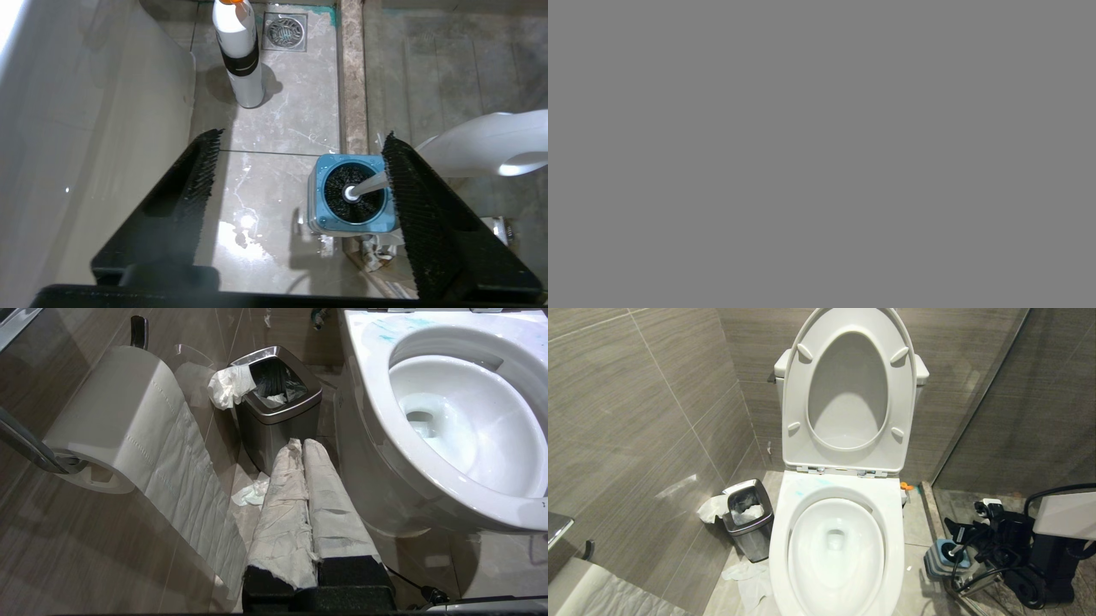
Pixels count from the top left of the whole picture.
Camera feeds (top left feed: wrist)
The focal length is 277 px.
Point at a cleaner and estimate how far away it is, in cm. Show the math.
Pixel: (241, 56)
Edge pixels: (222, 55), (258, 50)
Apparent size = √((258 - 222)² + (55 - 50)²) = 36 px
Physical size ≈ 5.5 cm
Distance from the camera = focal length · physical size / apparent size = 277 · 5.5 / 36 = 42.3 cm
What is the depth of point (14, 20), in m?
0.137
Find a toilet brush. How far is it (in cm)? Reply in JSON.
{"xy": [484, 143], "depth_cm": 11.1}
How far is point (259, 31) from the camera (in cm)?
63.2
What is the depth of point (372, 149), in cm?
50.4
